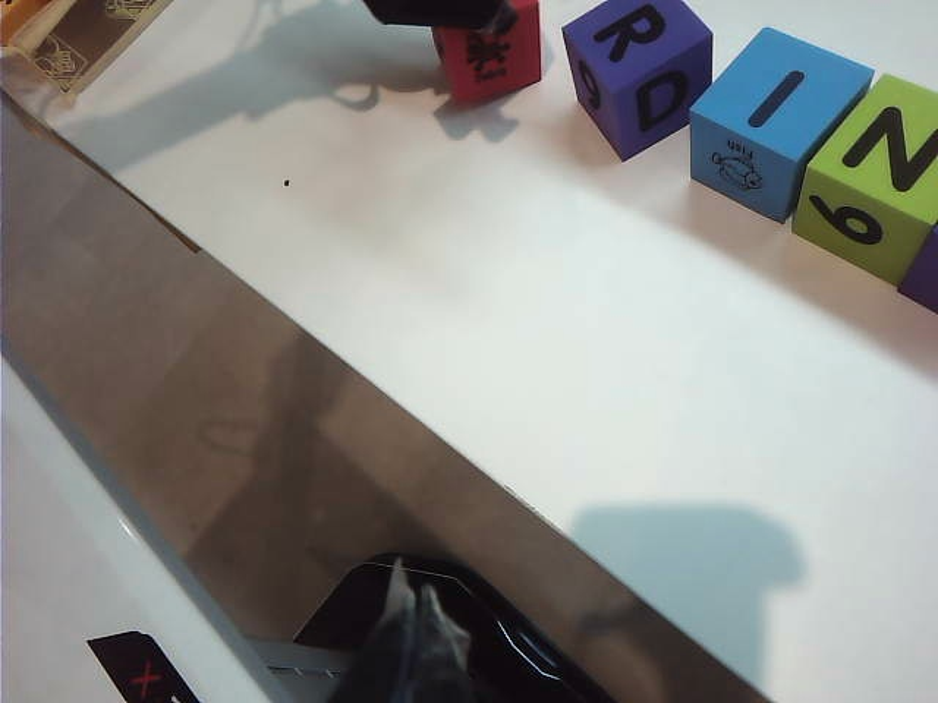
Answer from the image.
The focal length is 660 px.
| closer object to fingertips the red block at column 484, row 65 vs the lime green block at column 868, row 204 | the lime green block |
